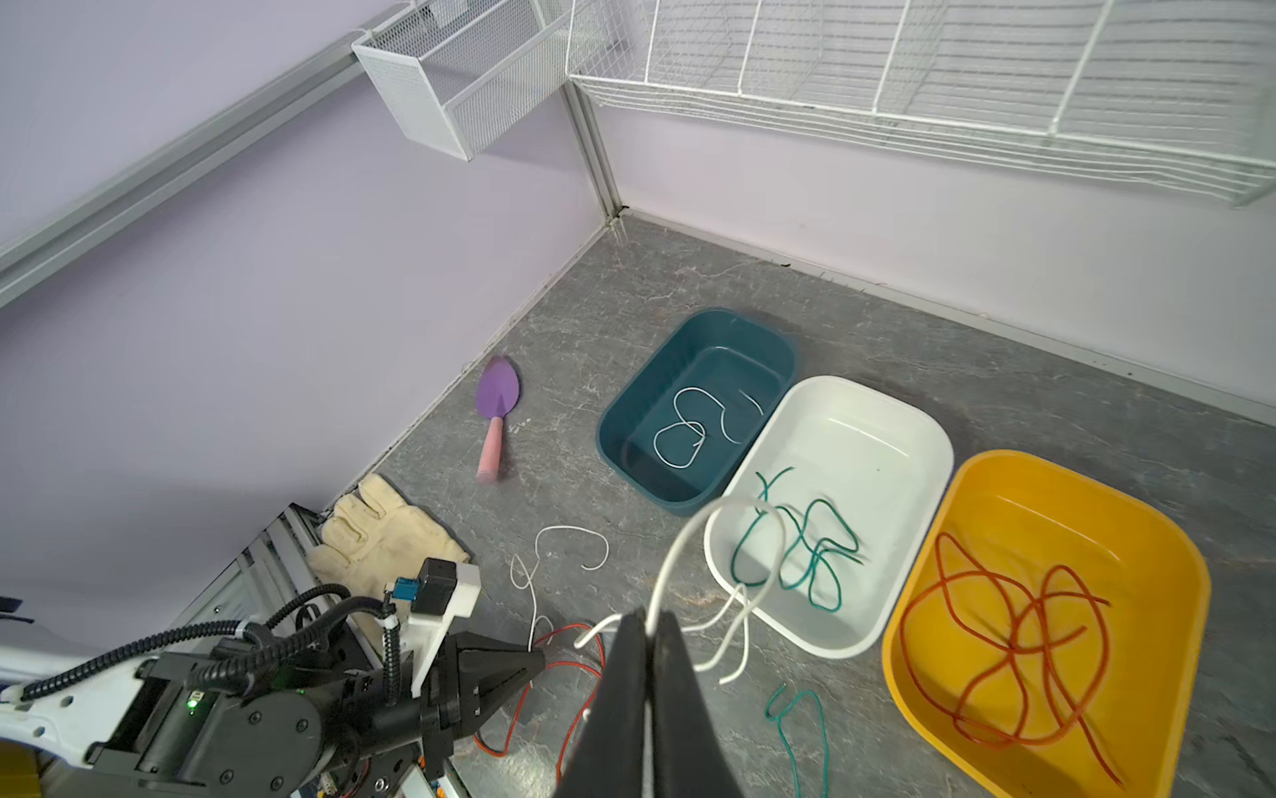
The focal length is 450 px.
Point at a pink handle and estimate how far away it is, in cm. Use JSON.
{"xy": [489, 463], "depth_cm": 58.3}
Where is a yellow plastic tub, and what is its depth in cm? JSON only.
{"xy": [1025, 513], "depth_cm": 42.7}
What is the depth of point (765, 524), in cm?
48.4
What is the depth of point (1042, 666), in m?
0.369
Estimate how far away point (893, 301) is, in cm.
60.6
